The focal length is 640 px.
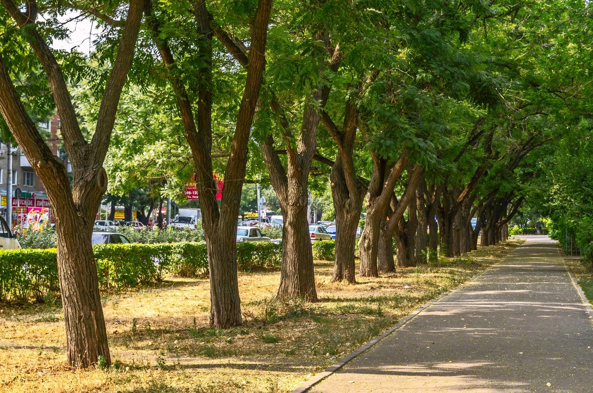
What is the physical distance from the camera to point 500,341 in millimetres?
9031

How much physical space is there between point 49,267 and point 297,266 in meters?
5.17

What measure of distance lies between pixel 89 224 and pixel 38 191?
55701 mm

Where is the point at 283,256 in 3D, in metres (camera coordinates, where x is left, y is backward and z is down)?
(0.27, -13.46, 1.26)

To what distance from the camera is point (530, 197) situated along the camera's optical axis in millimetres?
33656

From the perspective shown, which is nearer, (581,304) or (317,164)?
(581,304)

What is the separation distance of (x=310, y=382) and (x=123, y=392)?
184 cm

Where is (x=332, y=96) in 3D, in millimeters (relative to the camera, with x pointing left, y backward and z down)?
(-918, -16344, -2570)

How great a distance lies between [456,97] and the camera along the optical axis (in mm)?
13367

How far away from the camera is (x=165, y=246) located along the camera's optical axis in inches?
740

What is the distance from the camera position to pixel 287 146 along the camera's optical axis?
12719 millimetres

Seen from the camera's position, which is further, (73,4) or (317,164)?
(317,164)

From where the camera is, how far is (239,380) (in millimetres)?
6551

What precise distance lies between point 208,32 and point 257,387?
6.19 metres

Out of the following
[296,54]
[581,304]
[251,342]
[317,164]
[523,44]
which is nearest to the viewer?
[251,342]

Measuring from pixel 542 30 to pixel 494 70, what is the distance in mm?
3837

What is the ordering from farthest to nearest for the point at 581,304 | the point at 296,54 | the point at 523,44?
the point at 523,44
the point at 581,304
the point at 296,54

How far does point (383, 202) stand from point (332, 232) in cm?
3191

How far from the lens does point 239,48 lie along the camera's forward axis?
1210cm

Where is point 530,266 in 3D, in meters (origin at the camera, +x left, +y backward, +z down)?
(-9.90, -26.94, 2.96)

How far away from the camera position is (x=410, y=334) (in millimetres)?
9688

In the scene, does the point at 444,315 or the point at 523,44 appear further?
the point at 523,44

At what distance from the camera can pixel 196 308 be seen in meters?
13.0
